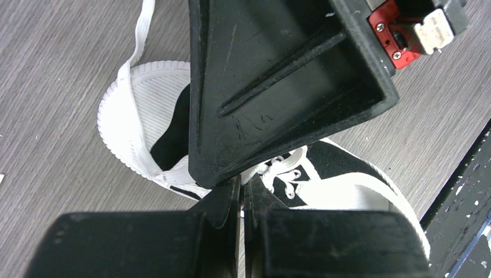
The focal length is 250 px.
Suppose the shoe at (318, 178) and the white ribbed sole at (159, 77) swapped positions. From the camera's view, which side of the shoe at (318, 178) would the white ribbed sole at (159, 77) sit on, right or left?
right
Suppose the shoe at (318, 178) is rotated so it points at the white ribbed sole at (159, 77). Does it then point right or left in the camera's view?
left
